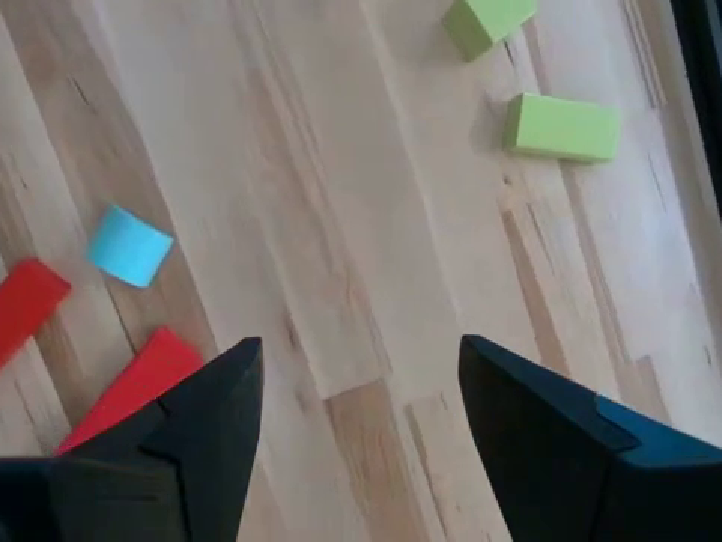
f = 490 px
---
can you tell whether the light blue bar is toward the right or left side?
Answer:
left
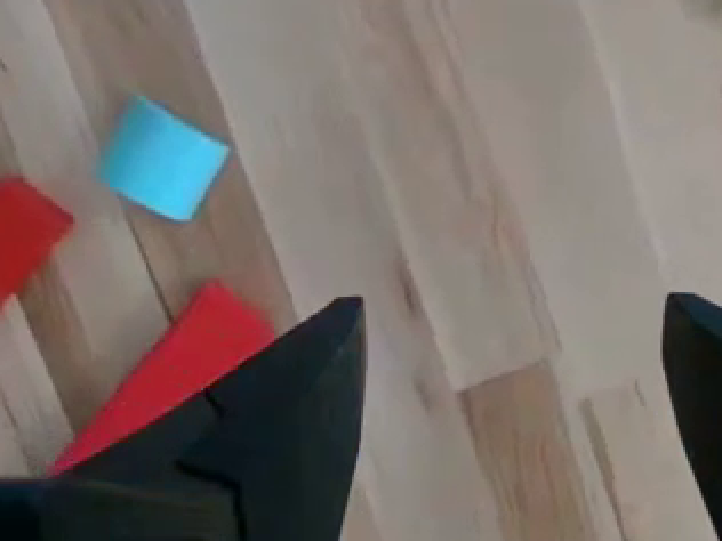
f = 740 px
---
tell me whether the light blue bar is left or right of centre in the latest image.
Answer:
left
